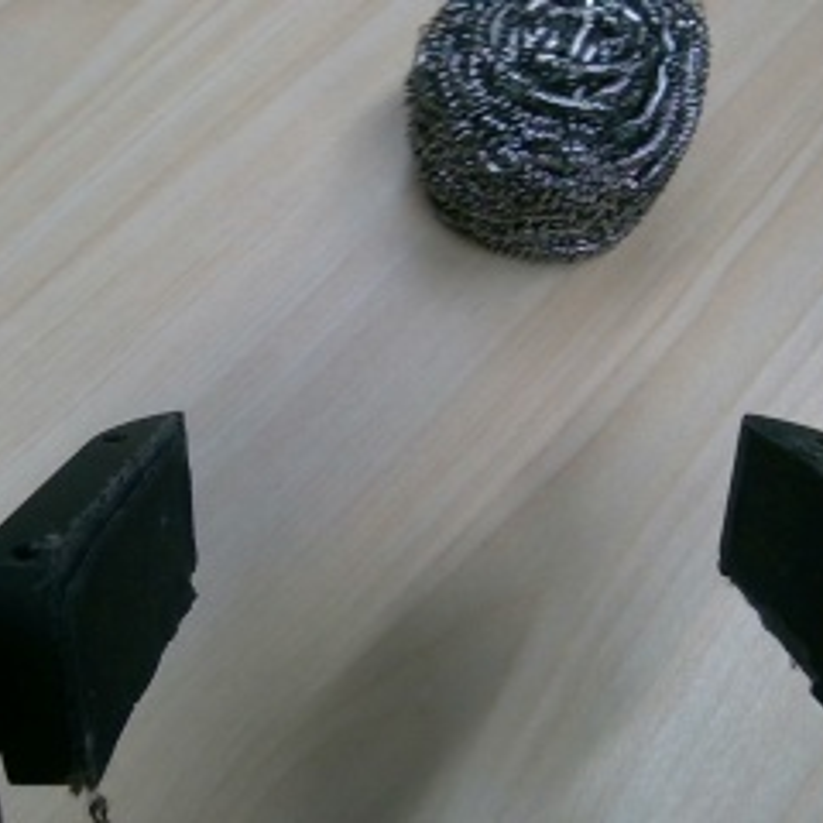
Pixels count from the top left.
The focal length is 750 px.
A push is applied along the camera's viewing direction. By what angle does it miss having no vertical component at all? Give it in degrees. 72
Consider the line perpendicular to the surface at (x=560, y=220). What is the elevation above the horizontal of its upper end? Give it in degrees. 0
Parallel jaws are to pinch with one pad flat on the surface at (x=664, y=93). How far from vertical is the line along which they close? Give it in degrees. 23
